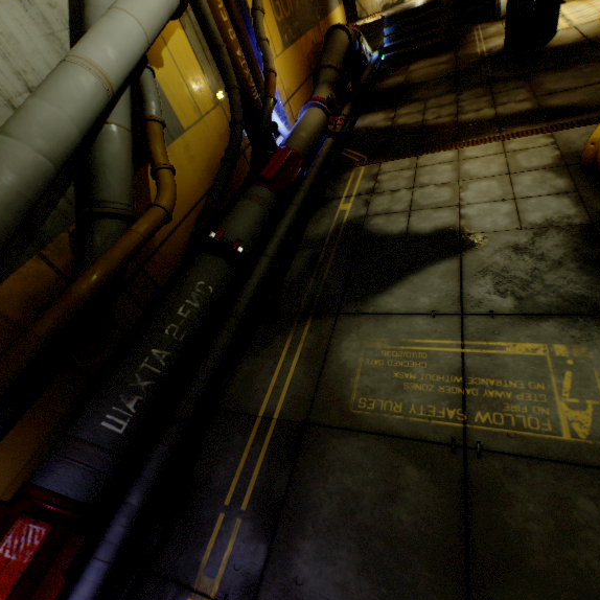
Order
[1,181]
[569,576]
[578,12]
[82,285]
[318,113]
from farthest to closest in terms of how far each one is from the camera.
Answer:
[578,12] > [318,113] > [82,285] > [1,181] > [569,576]

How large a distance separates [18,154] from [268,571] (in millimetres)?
3959

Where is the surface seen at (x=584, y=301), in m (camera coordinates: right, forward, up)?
(2.96, 3.37, -0.01)

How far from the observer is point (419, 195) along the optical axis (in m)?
5.68

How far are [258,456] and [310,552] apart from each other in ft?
3.22

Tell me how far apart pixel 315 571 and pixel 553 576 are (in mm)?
1637

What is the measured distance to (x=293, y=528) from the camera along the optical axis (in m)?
2.90

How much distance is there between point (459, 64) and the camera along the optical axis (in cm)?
977

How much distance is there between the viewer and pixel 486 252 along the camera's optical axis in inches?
169

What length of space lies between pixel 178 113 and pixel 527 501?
23.1ft

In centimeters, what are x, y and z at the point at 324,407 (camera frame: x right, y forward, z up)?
(27, 357, -113)

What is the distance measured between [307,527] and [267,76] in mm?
8545

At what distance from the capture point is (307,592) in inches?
101

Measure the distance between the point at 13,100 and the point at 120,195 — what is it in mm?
1420

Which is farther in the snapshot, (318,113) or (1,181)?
(318,113)

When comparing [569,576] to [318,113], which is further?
[318,113]

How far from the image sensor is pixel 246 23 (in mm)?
8150

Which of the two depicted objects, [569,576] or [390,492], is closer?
[569,576]

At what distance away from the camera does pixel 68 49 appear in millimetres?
4285

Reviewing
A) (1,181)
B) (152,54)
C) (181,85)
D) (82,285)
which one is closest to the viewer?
(1,181)

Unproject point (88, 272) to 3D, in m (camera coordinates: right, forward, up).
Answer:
(-2.17, 3.51, 0.29)

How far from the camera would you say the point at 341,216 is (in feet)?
19.9

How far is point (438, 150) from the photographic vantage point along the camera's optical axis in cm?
655
